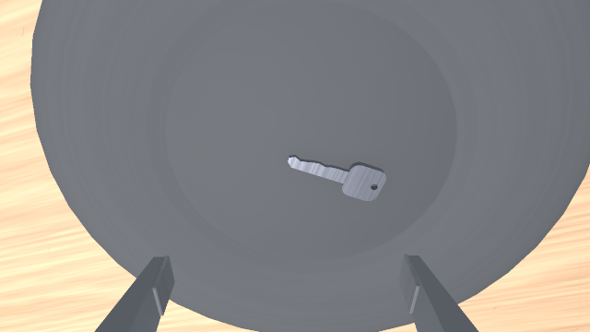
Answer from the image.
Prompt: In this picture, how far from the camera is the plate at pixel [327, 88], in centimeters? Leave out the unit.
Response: 17.5

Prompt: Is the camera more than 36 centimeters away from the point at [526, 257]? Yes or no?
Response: No

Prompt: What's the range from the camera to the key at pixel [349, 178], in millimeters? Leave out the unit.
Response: 197

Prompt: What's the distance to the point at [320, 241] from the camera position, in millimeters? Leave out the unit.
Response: 226

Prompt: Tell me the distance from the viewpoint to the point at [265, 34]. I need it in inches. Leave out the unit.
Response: 6.4

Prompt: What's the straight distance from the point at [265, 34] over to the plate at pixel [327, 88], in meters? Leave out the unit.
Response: 0.038

